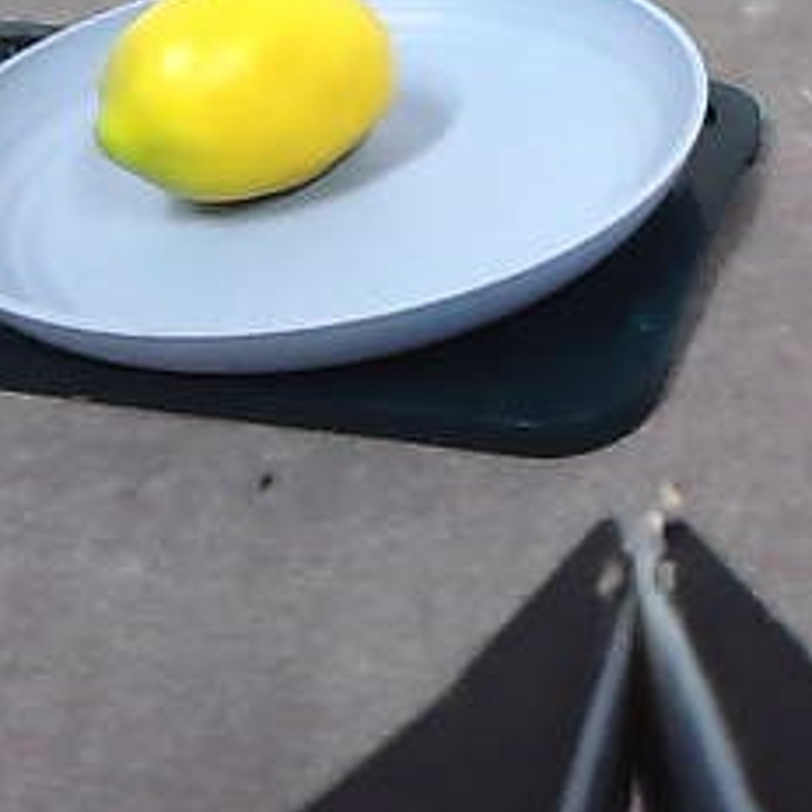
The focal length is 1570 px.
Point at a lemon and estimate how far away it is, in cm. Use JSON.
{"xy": [250, 75], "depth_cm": 37.8}
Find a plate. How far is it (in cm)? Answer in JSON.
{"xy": [537, 127], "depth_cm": 42.8}
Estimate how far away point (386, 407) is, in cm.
34.0
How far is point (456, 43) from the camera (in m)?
0.464
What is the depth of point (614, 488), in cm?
32.5
